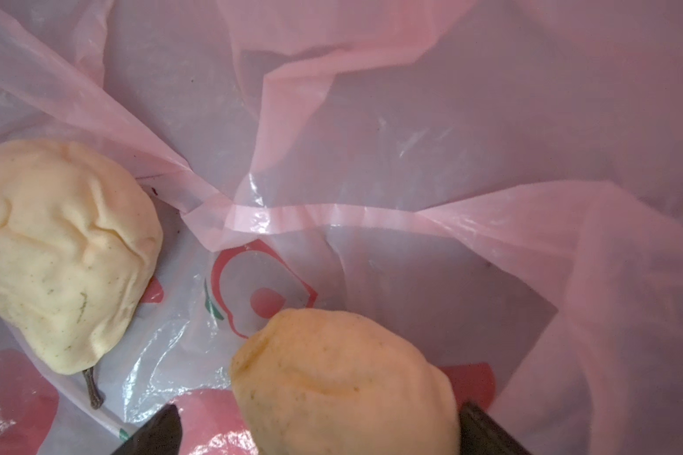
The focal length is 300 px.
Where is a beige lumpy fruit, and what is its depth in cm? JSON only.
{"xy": [347, 406], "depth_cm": 8.7}
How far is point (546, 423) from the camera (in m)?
0.132
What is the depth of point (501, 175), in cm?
14.9
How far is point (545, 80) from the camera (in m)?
0.155
